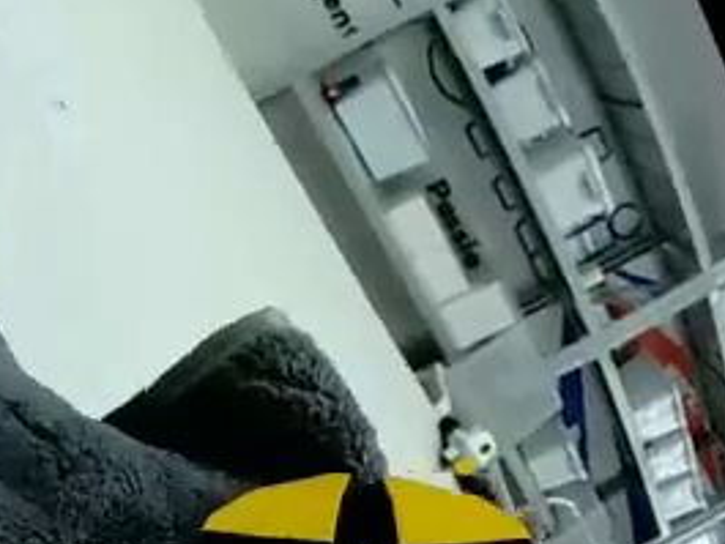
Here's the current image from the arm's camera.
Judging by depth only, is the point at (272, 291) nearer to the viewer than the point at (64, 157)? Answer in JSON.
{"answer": false}

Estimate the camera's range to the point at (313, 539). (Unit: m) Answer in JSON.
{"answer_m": 0.080}

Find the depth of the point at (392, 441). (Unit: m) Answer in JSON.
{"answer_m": 0.773}

